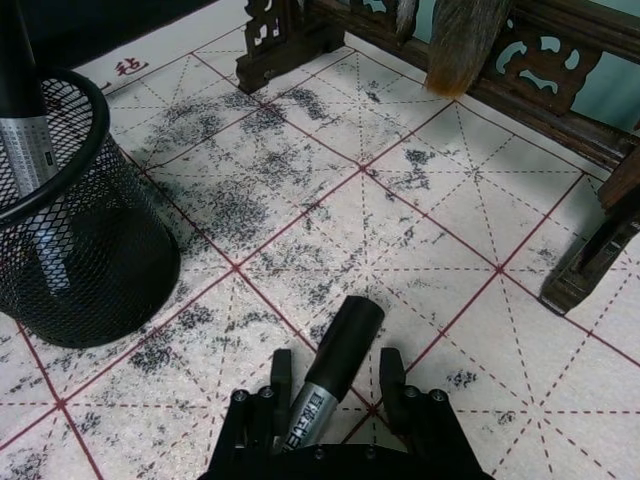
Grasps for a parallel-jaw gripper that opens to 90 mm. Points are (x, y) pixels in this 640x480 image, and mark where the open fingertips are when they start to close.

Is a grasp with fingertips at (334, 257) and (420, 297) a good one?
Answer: No

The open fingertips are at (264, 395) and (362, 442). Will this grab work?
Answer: Yes

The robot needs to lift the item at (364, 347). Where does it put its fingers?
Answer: [[296, 342], [380, 386]]

